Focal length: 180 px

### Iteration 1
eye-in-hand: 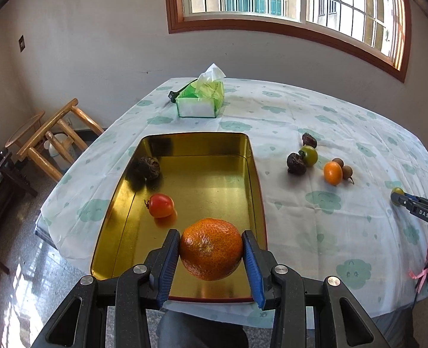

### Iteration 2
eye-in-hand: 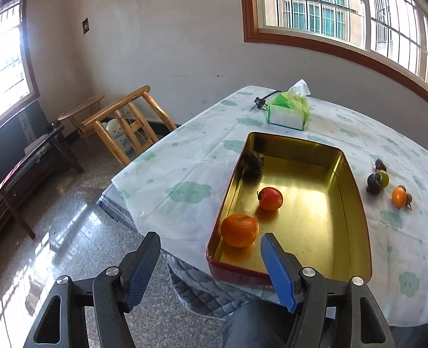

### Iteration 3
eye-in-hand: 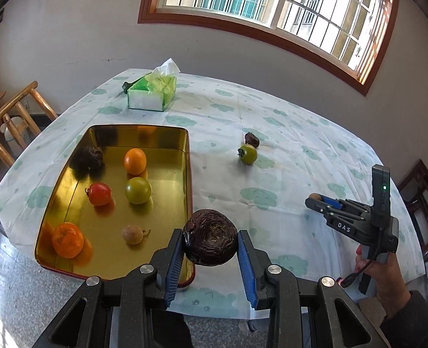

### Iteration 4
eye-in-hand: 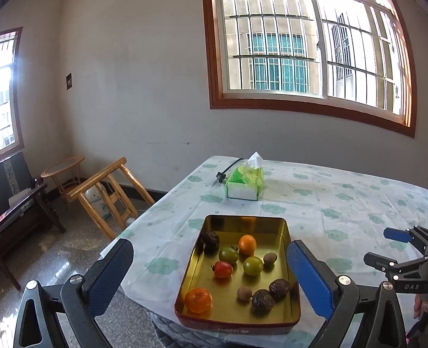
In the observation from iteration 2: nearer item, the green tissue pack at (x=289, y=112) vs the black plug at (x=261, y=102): green tissue pack
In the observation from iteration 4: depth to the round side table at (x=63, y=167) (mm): 1346
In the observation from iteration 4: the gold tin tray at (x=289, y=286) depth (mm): 244
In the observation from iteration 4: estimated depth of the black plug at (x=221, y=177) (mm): 629
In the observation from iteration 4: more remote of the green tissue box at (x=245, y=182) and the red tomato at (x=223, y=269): green tissue box
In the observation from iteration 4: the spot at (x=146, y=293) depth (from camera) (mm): 252
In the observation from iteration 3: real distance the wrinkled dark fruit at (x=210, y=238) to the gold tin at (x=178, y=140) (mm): 231
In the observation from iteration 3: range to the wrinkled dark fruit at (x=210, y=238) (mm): 103
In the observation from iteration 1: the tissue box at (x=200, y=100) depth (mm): 396
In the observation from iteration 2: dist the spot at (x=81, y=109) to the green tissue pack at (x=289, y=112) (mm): 1683
